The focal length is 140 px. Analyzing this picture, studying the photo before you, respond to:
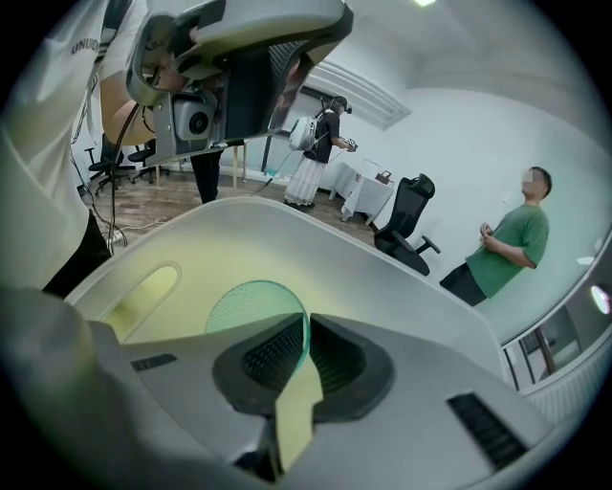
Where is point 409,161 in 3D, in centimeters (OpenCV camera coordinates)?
(143.6, -115.3, 163.1)

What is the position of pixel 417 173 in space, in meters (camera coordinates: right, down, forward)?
(1.443, -0.912, 1.530)

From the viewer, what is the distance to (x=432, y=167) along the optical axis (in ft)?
4.279

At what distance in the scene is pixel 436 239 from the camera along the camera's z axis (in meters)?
1.289

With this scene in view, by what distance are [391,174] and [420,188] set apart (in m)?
1.229

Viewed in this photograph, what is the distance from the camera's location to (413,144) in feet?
5.019

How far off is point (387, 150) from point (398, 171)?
531mm

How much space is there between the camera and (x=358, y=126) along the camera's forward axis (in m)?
2.026

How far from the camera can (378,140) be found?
217.0 cm

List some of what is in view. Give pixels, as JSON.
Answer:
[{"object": "cup", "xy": [251, 315]}]

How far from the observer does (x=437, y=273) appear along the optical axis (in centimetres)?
123.3

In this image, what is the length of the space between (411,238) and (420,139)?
54.71 inches

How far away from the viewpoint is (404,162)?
171.3 cm

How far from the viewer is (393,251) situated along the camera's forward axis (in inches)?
44.46
